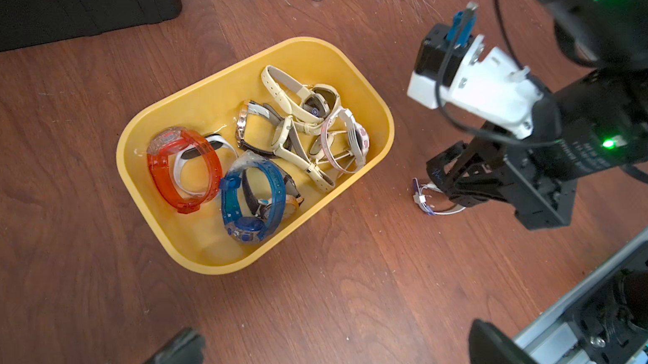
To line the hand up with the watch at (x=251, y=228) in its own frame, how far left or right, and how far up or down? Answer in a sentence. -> The gripper should go 85 mm left and 79 mm down.
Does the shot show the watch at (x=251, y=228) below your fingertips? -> No.
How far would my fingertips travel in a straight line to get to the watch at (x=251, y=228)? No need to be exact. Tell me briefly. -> My estimate: 192 mm.
